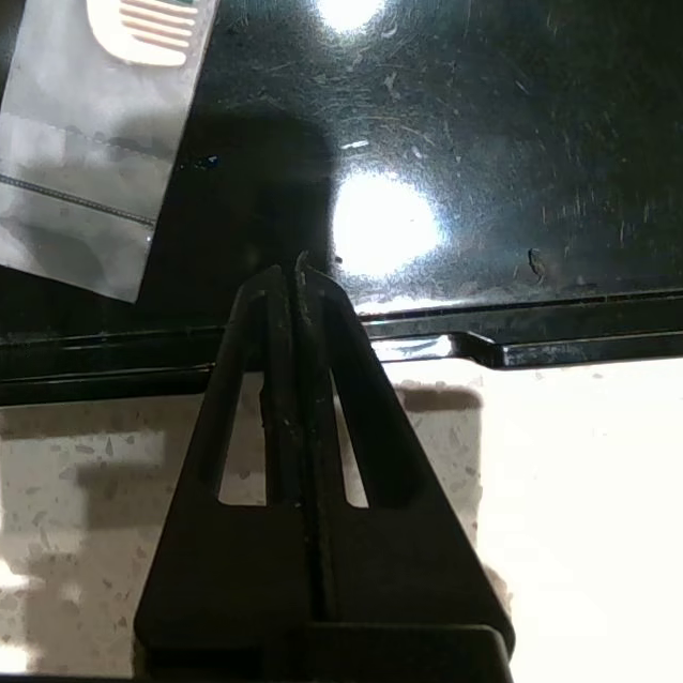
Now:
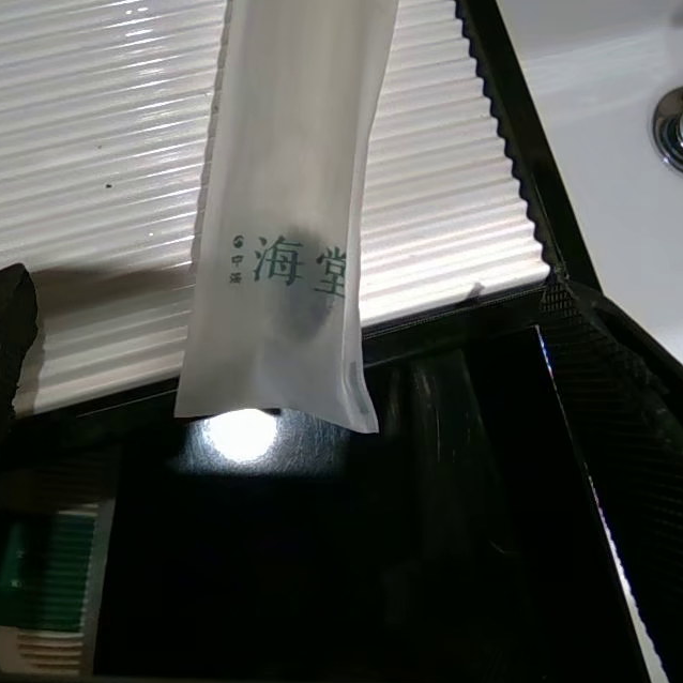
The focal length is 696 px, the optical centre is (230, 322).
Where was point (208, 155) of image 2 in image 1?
out of view
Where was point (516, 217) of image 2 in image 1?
out of view
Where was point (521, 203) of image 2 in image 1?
out of view
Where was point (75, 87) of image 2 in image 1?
out of view
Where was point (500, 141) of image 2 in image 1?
out of view
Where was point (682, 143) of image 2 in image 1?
out of view
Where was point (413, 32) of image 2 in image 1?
out of view
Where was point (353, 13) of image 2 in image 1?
out of view
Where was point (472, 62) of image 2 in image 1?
out of view
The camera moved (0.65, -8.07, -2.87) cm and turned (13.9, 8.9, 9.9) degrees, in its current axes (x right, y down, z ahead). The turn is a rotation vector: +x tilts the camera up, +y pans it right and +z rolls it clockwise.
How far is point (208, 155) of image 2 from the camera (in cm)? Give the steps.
In image 1: out of view, so can't triangulate
Depth by eye ≈ 14.8 cm
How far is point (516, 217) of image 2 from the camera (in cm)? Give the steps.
In image 1: out of view, so can't triangulate
Depth by eye ≈ 15.5 cm
